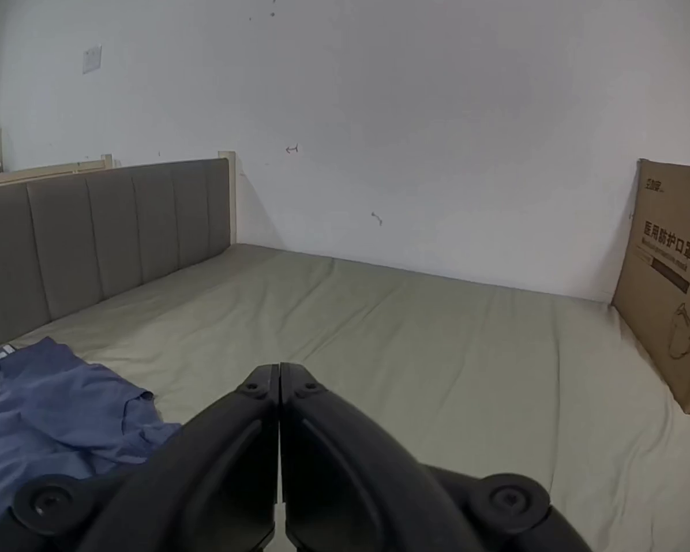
<question>Range to the spot at (41, 316) (centimetres)?</question>
<answer>54 cm</answer>
<question>Range to the spot at (236, 225) (centimetres)?</question>
<answer>131 cm</answer>
<question>Range to the spot at (117, 290) (centimetres)?</question>
<answer>77 cm</answer>
<question>Range to the spot at (259, 58) (centimetres)?</question>
<answer>103 cm</answer>
<question>Range to the spot at (95, 205) (centimetres)?</question>
<answer>64 cm</answer>
